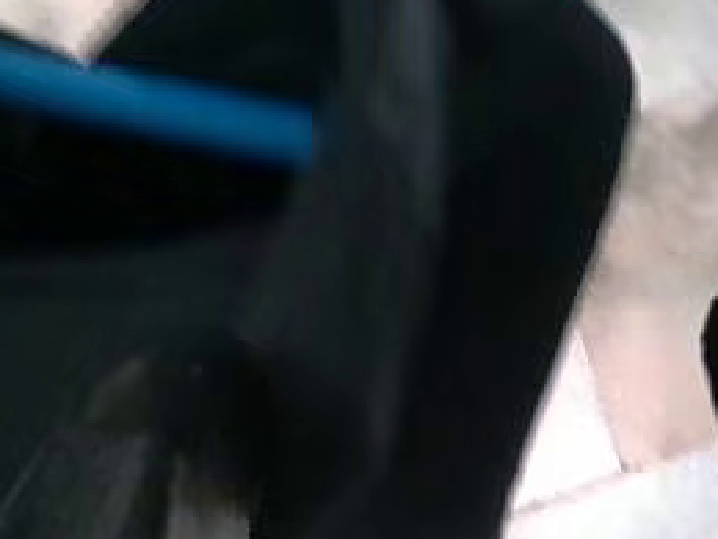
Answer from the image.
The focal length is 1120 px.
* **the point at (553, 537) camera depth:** 0.82 m
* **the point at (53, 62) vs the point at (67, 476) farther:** The point at (53, 62)
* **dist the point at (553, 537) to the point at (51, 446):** 0.79 m
